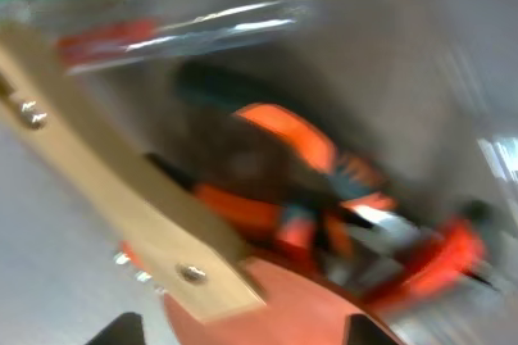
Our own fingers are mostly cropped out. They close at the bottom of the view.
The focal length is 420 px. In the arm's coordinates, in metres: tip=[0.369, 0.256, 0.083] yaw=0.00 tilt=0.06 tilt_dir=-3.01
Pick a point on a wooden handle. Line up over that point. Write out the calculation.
Wooden handle: pixel (190, 249)
Where the gripper would land: (256, 177)
Offset right in the picture: about -0.019 m
Offset up in the picture: about -0.006 m
Picture right, in the arm's axes = (cos(yaw), sin(yaw)) = (cos(0.00), sin(0.00)) = (1.000, 0.000)
Picture up, in the arm's axes = (-sin(yaw), cos(yaw)) = (0.000, 1.000)
Move = offset right * picture right + offset up * picture up = -0.019 * (1.000, 0.000) + (-0.006) * (0.000, 1.000) = (-0.019, -0.006) m
New position = tip + move = (0.369, 0.256) + (-0.019, -0.006) = (0.350, 0.250) m
Length of the move = sqrt((-0.019)^2 + (-0.006)^2) = 0.01992 m
Lined up already (within 0.02 m)? 0.01992 < 0.02, so yes
